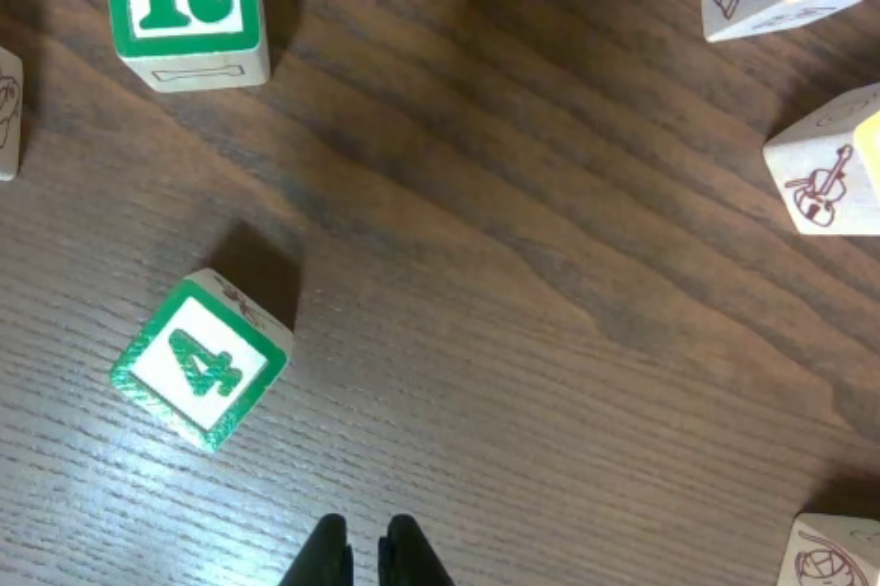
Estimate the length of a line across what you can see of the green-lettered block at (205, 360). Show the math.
Actual span ≈ 2.9 cm
Edges: (153, 319), (258, 402)
Span in the image = √((258 − 153)² + (402 − 319)²) = 134 px
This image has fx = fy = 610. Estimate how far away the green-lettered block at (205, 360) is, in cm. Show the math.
Depth = focal length × actual span ÷ span in the image = 610 × 2.9 ÷ 134 = 13.2 cm
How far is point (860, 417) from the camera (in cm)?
18.4
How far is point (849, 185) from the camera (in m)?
0.147
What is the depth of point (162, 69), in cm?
13.3
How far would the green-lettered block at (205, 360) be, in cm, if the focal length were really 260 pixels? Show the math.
Depth = focal length × actual span ÷ span in the image = 260 × 2.9 ÷ 134 = 5.6 cm
